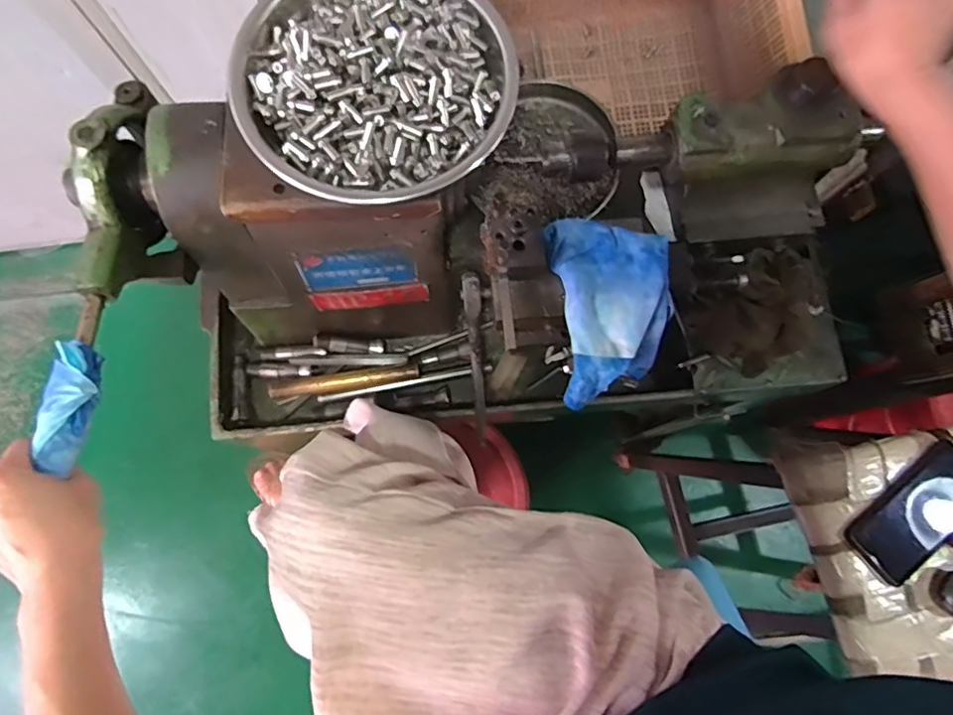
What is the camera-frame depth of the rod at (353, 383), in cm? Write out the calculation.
Edge pixels: (268, 392), (420, 371)
Real size across the view ≈ 16.6 cm
Apparent size = √((420 − 268)² + (392 − 371)²) = 153 px
Focal length ≈ 570 px
Depth = focal length × real size / apparent size = 570 × 16.6 / 153 = 61.8 cm
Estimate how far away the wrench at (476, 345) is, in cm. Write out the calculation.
Edge pixels: (466, 273), (483, 441)
Real size across the view ≈ 17.0 cm
Apparent size = √((483 − 466)² + (441 − 273)²) = 169 px
Depth = focal length × real size / apparent size = 570 × 17.0 / 169 = 57.3 cm
